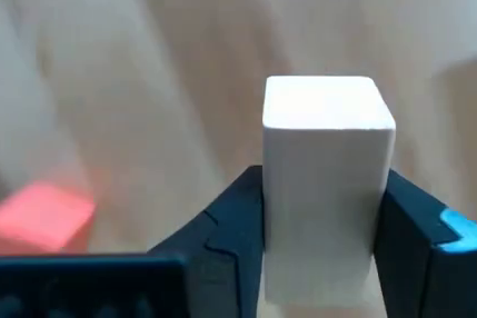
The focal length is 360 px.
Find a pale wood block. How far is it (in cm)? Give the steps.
Position in the image: (329, 122)
Endpoints: (264, 191), (383, 191)
Span in the image = 383 - 264 = 119 px
Actual span ≈ 2.8 cm
Distance = focal length × actual span / span in the image = 360 × 2.8 / 119 = 8.5 cm
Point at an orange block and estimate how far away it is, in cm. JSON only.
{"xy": [40, 221], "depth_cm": 14.5}
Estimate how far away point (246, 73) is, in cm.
14.7
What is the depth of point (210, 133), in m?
0.153
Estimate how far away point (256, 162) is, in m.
0.156
